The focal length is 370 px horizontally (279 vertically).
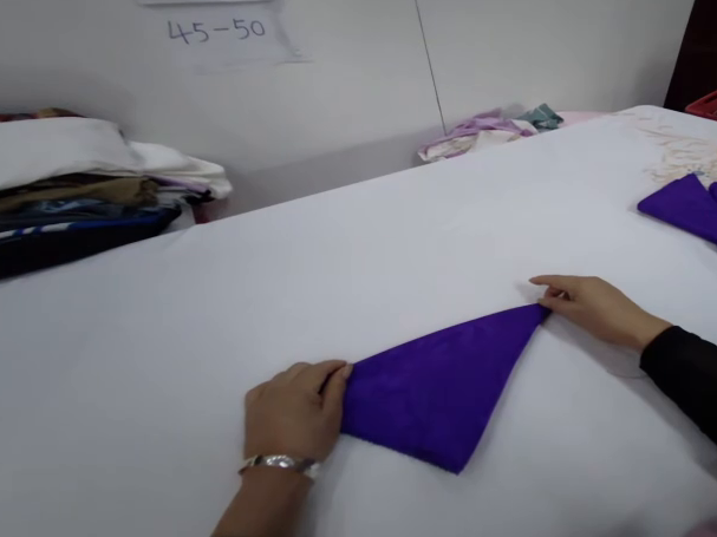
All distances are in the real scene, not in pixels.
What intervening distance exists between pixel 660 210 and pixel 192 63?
1080mm

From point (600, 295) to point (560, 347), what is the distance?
93mm

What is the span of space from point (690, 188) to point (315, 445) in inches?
26.61

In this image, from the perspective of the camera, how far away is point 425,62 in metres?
1.02

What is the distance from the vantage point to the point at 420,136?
1.25m

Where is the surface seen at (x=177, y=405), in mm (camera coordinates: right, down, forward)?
(-178, 189, 538)

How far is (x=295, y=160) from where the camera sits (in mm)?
1211

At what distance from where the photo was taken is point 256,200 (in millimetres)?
1314

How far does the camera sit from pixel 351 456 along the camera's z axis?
39.5cm

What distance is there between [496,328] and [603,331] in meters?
0.12

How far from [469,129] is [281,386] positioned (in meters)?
1.20

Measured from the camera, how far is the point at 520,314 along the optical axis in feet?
1.37

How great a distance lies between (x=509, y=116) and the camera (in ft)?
3.89

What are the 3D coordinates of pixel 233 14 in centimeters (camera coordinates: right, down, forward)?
(-28.8, -76.8, 84.4)

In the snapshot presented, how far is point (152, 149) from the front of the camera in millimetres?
961

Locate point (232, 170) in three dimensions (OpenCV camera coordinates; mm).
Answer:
(-347, -383, 1188)

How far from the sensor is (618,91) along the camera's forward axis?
1.24 m
